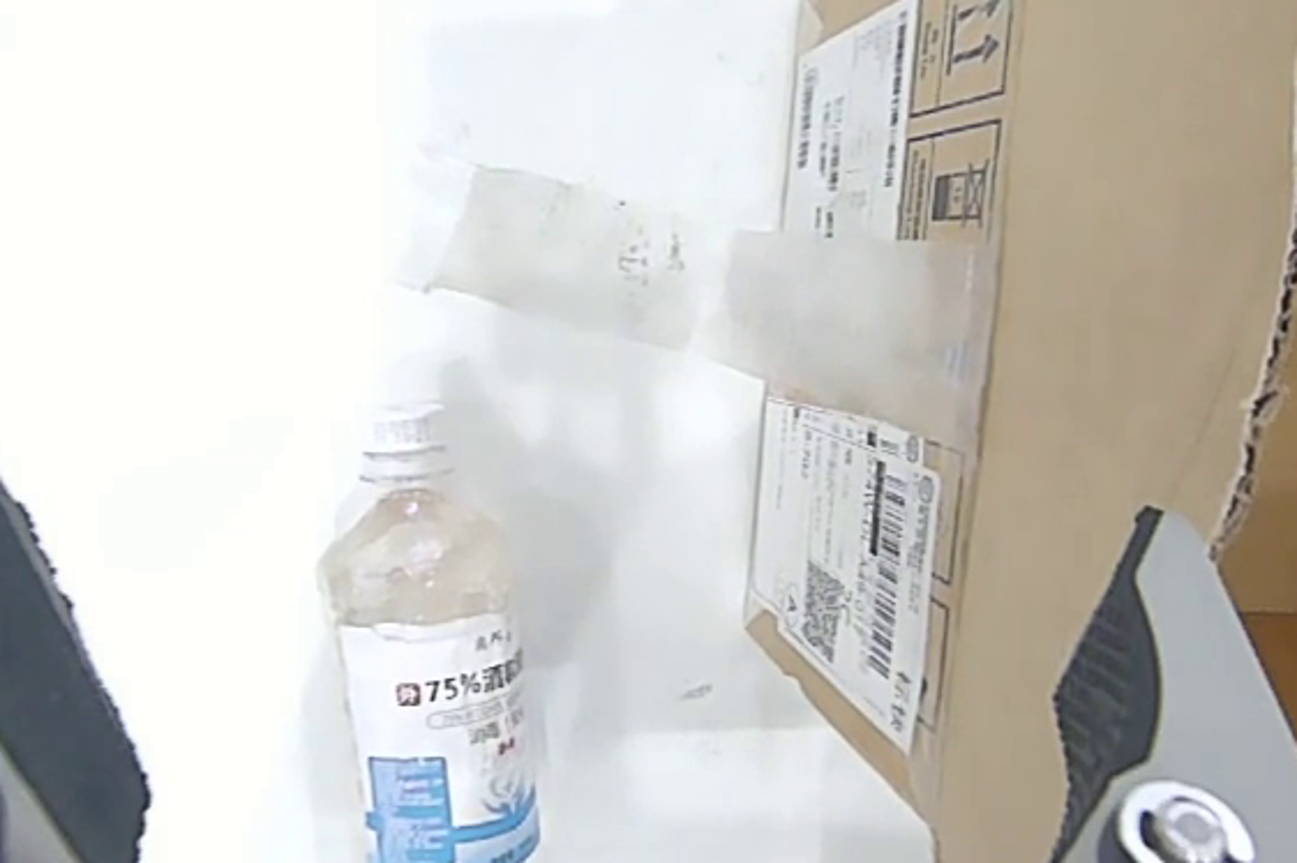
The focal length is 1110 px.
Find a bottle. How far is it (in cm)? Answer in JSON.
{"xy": [421, 571], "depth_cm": 34.9}
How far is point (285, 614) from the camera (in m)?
0.400
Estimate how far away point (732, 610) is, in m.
0.427
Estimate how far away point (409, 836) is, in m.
0.356
